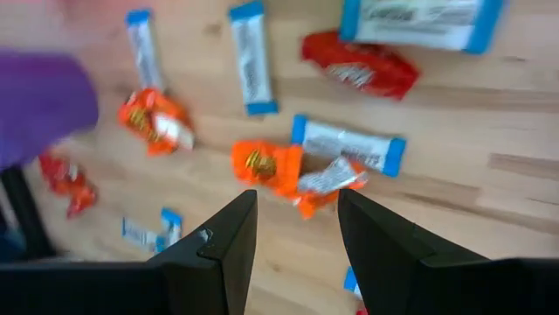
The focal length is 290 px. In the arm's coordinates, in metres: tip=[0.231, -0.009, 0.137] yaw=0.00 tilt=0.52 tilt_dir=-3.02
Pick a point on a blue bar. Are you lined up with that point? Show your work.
Blue bar: at (349, 144)
Where the gripper would land: (381, 114)
Offset right in the image ≈ -0.019 m
Offset up in the image ≈ -0.025 m
Image right, in the arm's axes = (cos(yaw), sin(yaw)) = (cos(0.00), sin(0.00)) = (1.000, 0.000)
Image up, in the arm's axes = (-sin(yaw), cos(yaw)) = (0.000, 1.000)
Move = offset right × image right + offset up × image up = -0.019 × (1.000, 0.000) + (-0.025) × (0.000, 1.000) = (-0.019, -0.025) m
New position = tip + move = (0.231, -0.009) + (-0.019, -0.025) = (0.212, -0.034) m
Length of the move = √((-0.019)² + (-0.025)²) = 0.031 m
Lined up (within 0.02 m)? 0.031 ≥ 0.02, so no
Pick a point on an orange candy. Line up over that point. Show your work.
Orange candy: at (279, 171)
Where the gripper would land: (381, 114)
Offset right in the image ≈ -0.076 m
Offset up in the image ≈ -0.057 m
Image right, in the arm's axes = (cos(yaw), sin(yaw)) = (cos(0.00), sin(0.00)) = (1.000, 0.000)
Image up, in the arm's axes = (-sin(yaw), cos(yaw)) = (0.000, 1.000)
Move = offset right × image right + offset up × image up = -0.076 × (1.000, 0.000) + (-0.057) × (0.000, 1.000) = (-0.076, -0.057) m
New position = tip + move = (0.231, -0.009) + (-0.076, -0.057) = (0.155, -0.066) m
Length of the move = √((-0.076)² + (-0.057)²) = 0.095 m
Lined up already (within 0.02 m)? 0.095 ≥ 0.02, so no
